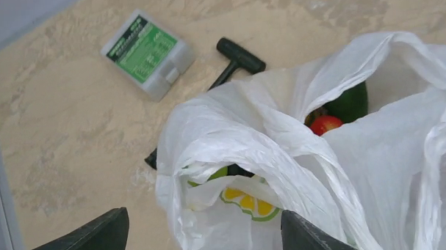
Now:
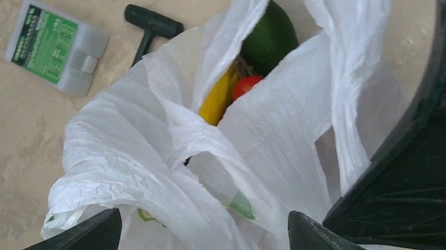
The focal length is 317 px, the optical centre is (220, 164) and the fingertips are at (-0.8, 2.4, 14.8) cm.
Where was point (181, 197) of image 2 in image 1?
[307, 177]
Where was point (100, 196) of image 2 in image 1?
[244, 157]
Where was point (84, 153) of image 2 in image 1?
[223, 125]
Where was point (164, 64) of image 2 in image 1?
[263, 87]
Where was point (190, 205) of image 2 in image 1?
[313, 185]
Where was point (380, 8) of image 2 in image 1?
out of view
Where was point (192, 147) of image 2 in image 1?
[305, 148]
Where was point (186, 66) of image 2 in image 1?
[278, 94]
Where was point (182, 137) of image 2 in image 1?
[293, 140]
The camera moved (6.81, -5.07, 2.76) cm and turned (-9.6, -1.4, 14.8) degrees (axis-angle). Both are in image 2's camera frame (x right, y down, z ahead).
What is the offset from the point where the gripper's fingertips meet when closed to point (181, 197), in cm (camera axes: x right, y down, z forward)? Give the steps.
In image 1: (307, 177)
Lens distortion: small
With the camera's turn undone = (307, 177) rotated by (9.6, 1.4, -14.8) degrees = (310, 100)
Shift in x = 310 - 181 = 129 px
Pixels from centre = 310 - 220 = 90 px
Depth = (focal length * move right - pixels from centre * move ahead) / shift = (317 * 6.81 - 90 * 2.76) / 129 = (2158.77 - 248.4) / 129 = 1910.37 / 129 = 14.8 cm
Right of the camera = (x - centre x) * depth / focal length = (181 - 220) * 14.8 / 317 = -1.8 cm
Down from the camera = (y - centre y) * depth / focal length = (197 - 164) * 14.8 / 317 = 1.5 cm
From the fingertips = (right, down, depth) - fingertips = (-1.8, 1.5, 14.8) - (-0.8, 2.4, 14.8) = (-1.0, -0.9, 0.0) cm
Between the fingers? maybe
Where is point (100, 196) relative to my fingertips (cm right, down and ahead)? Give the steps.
In image 1: (244, 157)
Lens distortion: small
With the camera's turn undone = (244, 157) rotated by (9.6, 1.4, -14.8) degrees = (243, 97)
Shift in x = 243 - 100 = 143 px
Pixels from centre = 243 - 220 = 23 px
Depth = (focal length * move right - pixels from centre * move ahead) / shift = (317 * 6.81 - 23 * 2.76) / 143 = (2158.77 - 63.48) / 143 = 2095.29 / 143 = 14.7 cm
Right of the camera = (x - centre x) * depth / focal length = (100 - 220) * 14.7 / 317 = -5.6 cm
Down from the camera = (y - centre y) * depth / focal length = (196 - 164) * 14.7 / 317 = 1.5 cm
From the fingertips = (right, down, depth) - fingertips = (-5.6, 1.5, 14.7) - (-0.8, 2.4, 14.8) = (-4.8, -0.9, -0.1) cm
Between the fingers? maybe
